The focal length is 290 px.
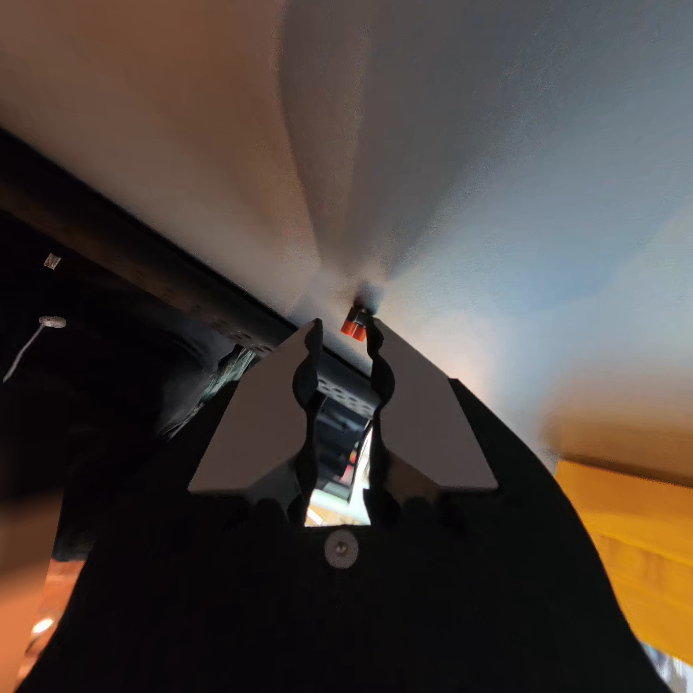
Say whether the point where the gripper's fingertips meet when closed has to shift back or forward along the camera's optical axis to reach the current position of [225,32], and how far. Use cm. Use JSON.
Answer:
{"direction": "back", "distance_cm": 8.1}

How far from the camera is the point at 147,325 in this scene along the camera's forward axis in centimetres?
35.0

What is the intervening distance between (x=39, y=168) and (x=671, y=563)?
0.453 m

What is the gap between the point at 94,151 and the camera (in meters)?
0.139

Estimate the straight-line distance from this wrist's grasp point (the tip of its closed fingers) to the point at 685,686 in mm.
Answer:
3861

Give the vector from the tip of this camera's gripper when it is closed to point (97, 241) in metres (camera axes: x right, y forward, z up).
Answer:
(-0.160, 0.036, 0.055)

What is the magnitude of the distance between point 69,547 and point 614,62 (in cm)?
51.7

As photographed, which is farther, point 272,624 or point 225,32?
point 225,32

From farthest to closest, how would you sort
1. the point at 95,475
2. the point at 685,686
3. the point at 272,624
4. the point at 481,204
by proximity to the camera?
the point at 685,686, the point at 95,475, the point at 481,204, the point at 272,624

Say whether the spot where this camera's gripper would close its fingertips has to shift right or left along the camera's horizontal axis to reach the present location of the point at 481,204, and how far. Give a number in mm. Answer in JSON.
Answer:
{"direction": "right", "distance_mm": 41}

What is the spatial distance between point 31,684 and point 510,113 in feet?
0.422

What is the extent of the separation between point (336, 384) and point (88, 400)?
27.6 cm

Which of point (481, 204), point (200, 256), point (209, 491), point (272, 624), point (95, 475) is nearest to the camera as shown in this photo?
point (272, 624)

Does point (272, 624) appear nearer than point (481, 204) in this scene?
Yes

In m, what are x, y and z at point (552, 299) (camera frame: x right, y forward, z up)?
(0.076, 0.108, 0.017)

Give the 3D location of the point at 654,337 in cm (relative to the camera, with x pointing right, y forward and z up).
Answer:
(11.0, 10.4, 0.3)

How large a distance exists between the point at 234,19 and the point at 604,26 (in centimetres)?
7.6

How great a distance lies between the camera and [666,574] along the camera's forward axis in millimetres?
190

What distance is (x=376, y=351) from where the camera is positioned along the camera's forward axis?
4.43 inches

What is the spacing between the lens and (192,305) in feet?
0.769

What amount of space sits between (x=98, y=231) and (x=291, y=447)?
0.660 ft

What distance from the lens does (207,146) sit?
0.355 ft

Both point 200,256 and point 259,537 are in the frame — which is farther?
point 200,256

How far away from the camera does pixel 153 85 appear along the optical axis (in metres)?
0.094

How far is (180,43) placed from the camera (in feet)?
0.258

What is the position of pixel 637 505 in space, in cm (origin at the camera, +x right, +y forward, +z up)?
(21.8, 21.7, -11.8)

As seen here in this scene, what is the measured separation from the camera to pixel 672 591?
184mm
